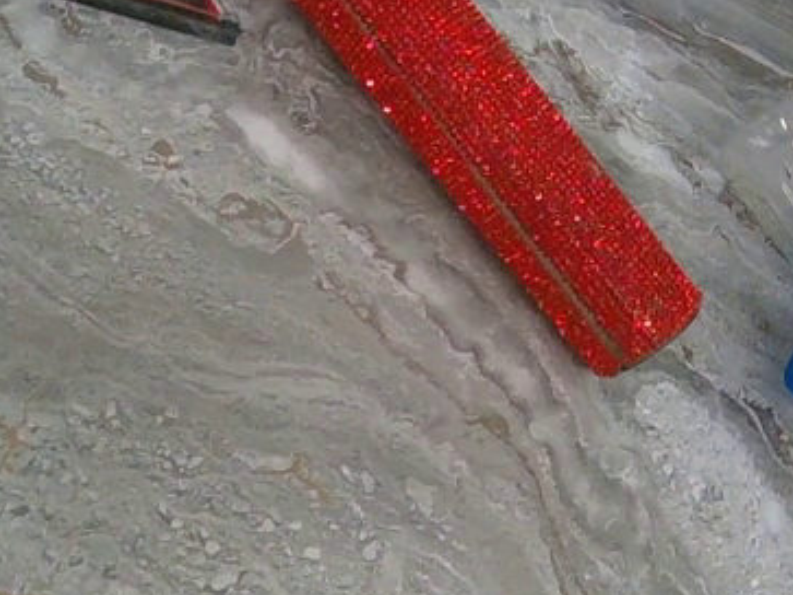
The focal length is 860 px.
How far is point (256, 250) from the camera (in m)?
0.225
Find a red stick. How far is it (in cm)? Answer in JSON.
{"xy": [448, 62], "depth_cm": 23.3}
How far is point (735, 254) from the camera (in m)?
0.327
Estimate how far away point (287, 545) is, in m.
0.200
